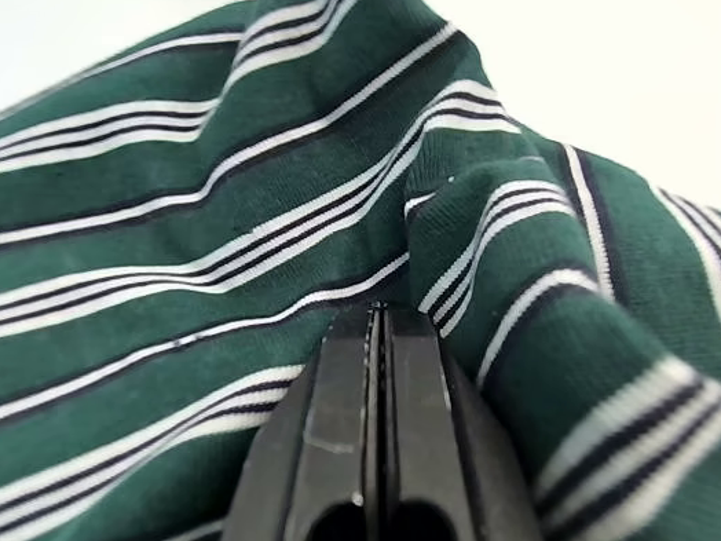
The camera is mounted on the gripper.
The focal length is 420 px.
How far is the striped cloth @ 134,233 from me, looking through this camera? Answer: around 11.3 centimeters
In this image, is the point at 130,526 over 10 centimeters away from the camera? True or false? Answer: false
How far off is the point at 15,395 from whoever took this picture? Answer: around 9.3 centimeters
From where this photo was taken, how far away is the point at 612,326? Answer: around 6.0 centimeters
